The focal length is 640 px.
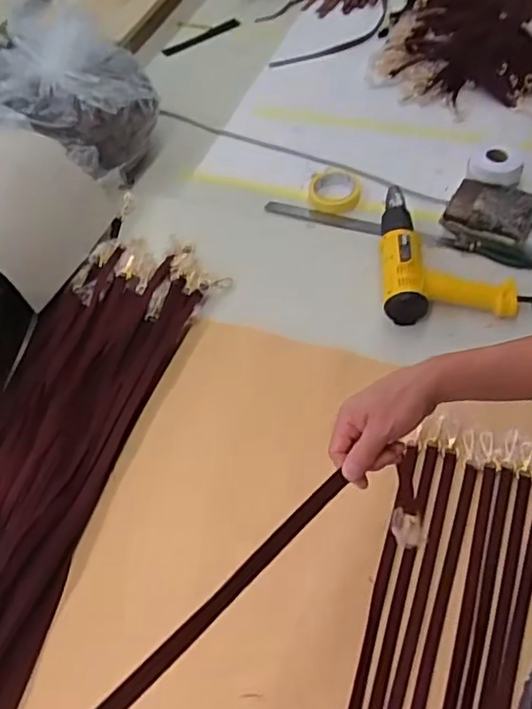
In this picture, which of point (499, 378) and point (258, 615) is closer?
point (499, 378)

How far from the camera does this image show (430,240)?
1.088 metres

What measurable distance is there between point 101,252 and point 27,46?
0.453m

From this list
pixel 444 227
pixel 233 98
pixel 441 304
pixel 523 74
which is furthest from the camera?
pixel 233 98

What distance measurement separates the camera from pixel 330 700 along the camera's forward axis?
734 millimetres

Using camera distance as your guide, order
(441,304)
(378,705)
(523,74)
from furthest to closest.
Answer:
(523,74) → (441,304) → (378,705)

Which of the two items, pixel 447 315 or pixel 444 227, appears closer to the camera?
pixel 447 315

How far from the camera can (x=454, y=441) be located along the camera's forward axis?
85.6 centimetres

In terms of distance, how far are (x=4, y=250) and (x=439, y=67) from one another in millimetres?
945

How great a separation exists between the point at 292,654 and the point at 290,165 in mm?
917

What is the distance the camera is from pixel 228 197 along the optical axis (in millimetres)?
1273

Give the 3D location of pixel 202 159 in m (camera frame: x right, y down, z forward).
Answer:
(-0.134, -0.410, 1.337)

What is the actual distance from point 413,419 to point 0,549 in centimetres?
57.0

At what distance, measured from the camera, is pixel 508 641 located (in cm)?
76.0

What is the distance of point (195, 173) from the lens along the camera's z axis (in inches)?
52.13

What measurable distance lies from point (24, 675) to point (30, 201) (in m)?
0.759

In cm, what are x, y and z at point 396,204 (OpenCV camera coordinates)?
(22.0, -25.5, 106.9)

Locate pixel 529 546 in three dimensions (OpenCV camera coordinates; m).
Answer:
(0.332, 0.241, 0.801)

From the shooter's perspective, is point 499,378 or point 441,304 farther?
point 441,304

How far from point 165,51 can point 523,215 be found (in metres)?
1.084

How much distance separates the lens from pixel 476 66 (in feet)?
4.301

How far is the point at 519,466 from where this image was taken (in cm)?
82.9

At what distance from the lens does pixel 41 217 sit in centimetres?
115.1
